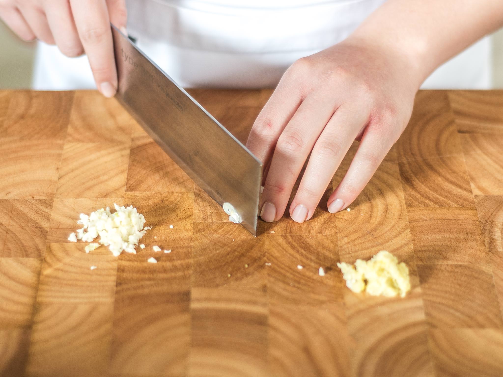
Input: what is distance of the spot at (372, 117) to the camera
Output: 17.5 inches
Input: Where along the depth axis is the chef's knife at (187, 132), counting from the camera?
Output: 17.8 inches
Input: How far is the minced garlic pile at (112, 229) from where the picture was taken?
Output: 17.0 inches
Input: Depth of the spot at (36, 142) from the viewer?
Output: 19.0 inches
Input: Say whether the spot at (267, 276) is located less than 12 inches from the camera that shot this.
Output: nope
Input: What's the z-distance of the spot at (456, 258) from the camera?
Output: 17.0 inches
